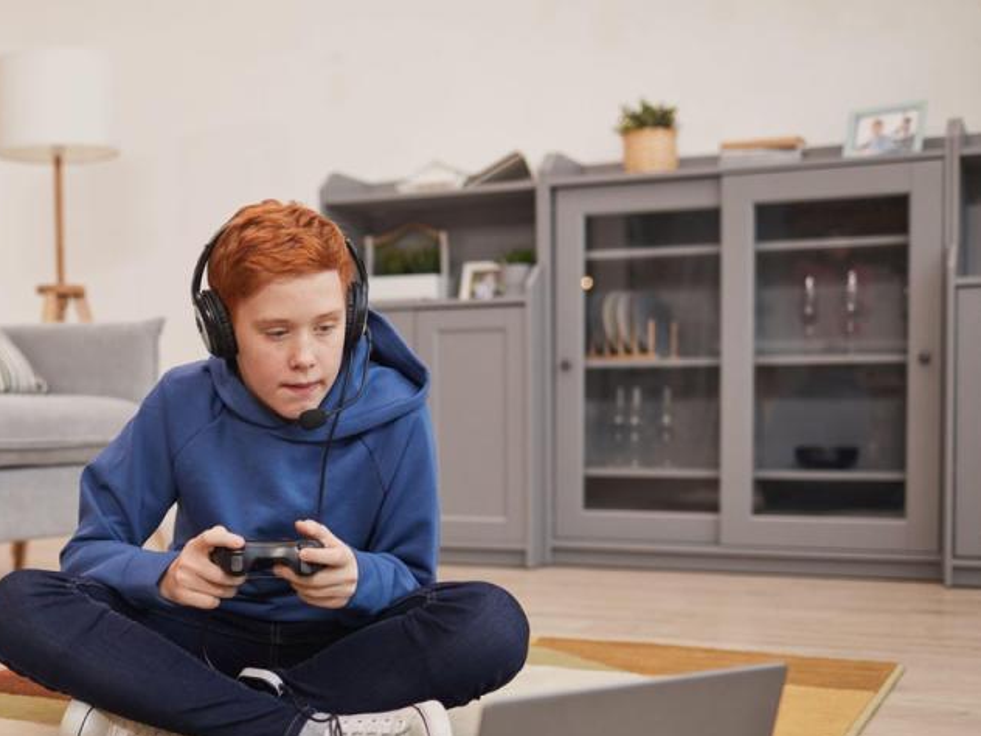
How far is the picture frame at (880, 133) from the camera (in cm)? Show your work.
Opposite edges: (846, 133), (924, 126)
Real size ≈ 19.8 cm
Size in the image = √((924 - 846)² + (133 - 126)²) = 78 px
Focal length ≈ 1430 px
Distance = focal length · real size / size in the image = 1430 · 19.8 / 78 = 363.0 cm
